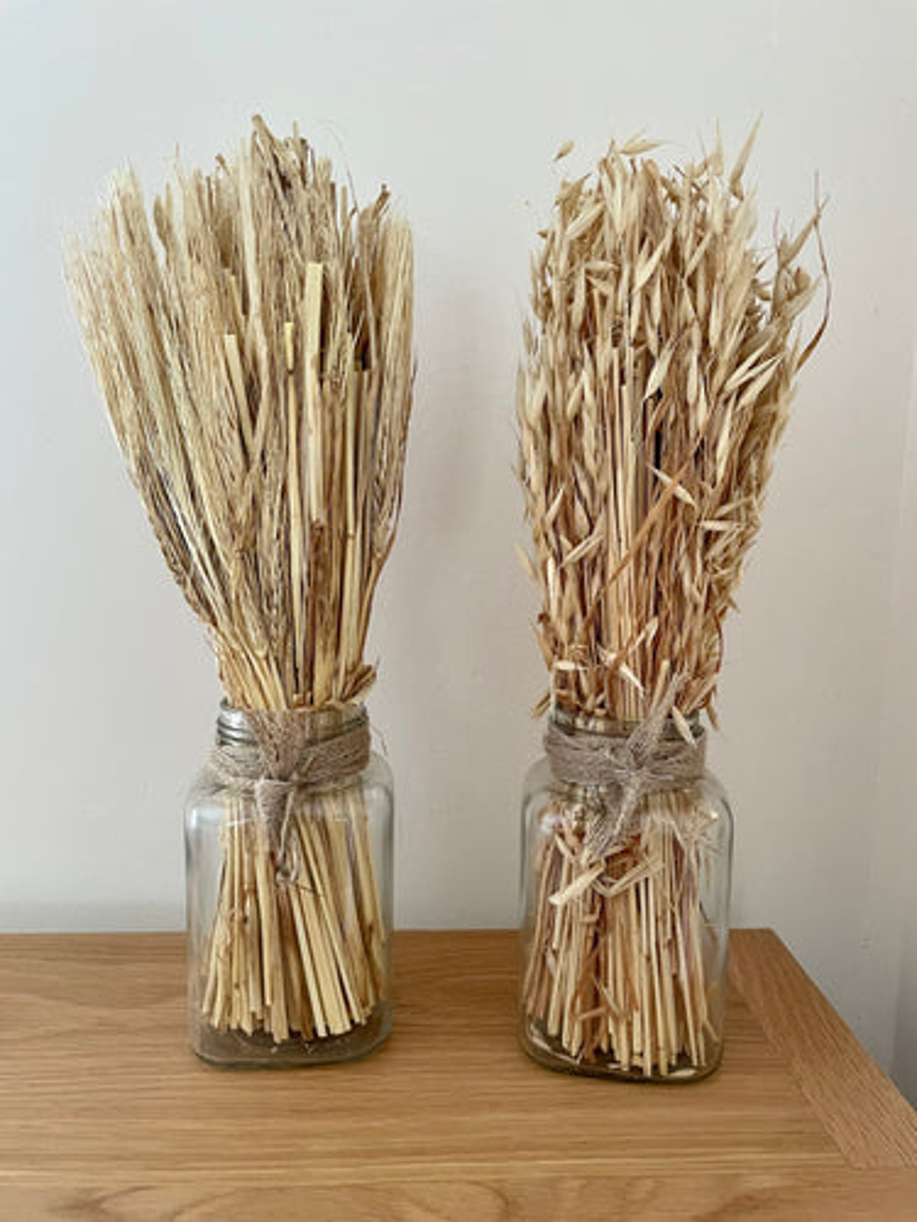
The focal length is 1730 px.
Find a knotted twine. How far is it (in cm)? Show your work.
Location: (624, 768)
Edge pixels: (566, 783), (700, 729)
Size in pixels = √((700 − 566)² + (783 − 729)²) = 144 px
True size ≈ 6.8 cm
Depth = focal length × true size ÷ size in pixels = 1730 × 6.8 ÷ 144 = 81.7 cm
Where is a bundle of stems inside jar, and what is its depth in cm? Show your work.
Location: (644, 558)
Edge pixels: (615, 1064), (651, 147)
Size in pixels = √((651 − 615)² + (1064 − 147)²) = 918 px
True size ≈ 42.6 cm
Depth = focal length × true size ÷ size in pixels = 1730 × 42.6 ÷ 918 = 80.3 cm
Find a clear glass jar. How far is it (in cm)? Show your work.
Location: (624, 927)
Edge pixels: (610, 722), (629, 1079)
Size in pixels = √((629 − 610)² + (1079 − 722)²) = 358 px
True size ≈ 17.1 cm
Depth = focal length × true size ÷ size in pixels = 1730 × 17.1 ÷ 358 = 82.6 cm
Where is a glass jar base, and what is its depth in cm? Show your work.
Location: (289, 1047)
Edge pixels: (194, 1052), (387, 1037)
Size in pixels = √((387 − 194)² + (1052 − 1037)²) = 194 px
True size ≈ 9.4 cm
Depth = focal length × true size ÷ size in pixels = 1730 × 9.4 ÷ 194 = 83.8 cm
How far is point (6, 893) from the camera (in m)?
1.007
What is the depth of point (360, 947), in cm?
84.6
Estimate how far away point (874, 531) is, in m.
1.006
